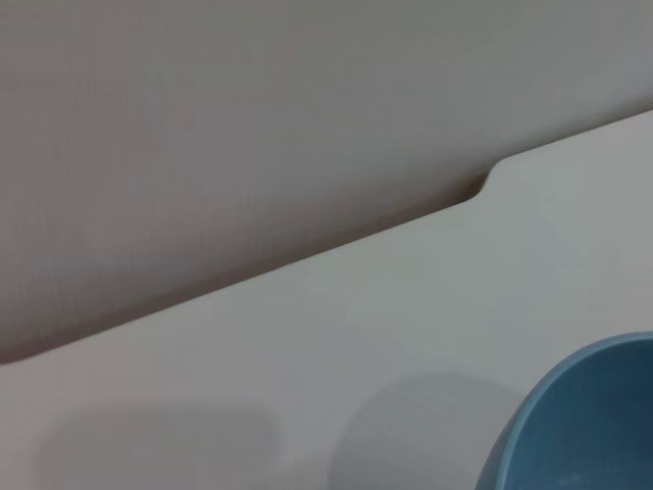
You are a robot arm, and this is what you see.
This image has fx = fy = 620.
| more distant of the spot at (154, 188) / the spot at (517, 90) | spot at (517, 90) |
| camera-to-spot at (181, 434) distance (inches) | 12 |
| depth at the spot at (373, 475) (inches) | 12 |
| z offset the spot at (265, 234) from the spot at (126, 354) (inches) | 4 |
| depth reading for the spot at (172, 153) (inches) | 12 |
